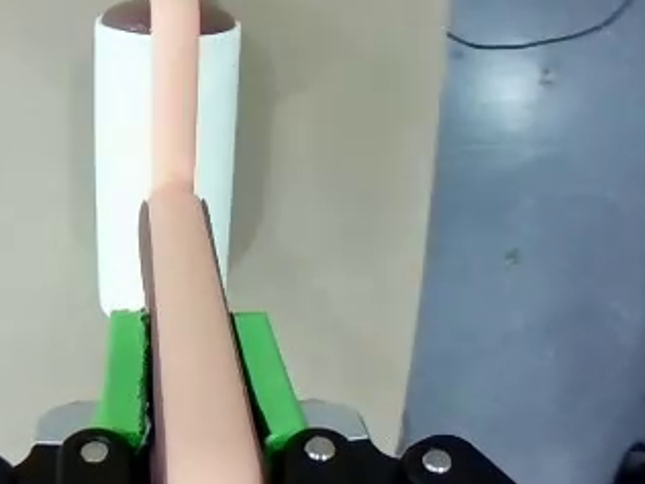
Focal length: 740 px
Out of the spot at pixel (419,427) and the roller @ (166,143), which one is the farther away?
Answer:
the spot at pixel (419,427)
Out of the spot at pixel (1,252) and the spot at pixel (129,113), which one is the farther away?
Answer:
the spot at pixel (1,252)
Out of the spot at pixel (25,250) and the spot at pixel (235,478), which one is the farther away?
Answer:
the spot at pixel (25,250)
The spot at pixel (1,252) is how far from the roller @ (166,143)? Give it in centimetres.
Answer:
12.1 centimetres
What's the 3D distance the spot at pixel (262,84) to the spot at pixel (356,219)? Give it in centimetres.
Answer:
6.1 centimetres
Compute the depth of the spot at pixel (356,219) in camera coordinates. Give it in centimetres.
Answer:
27.2 centimetres
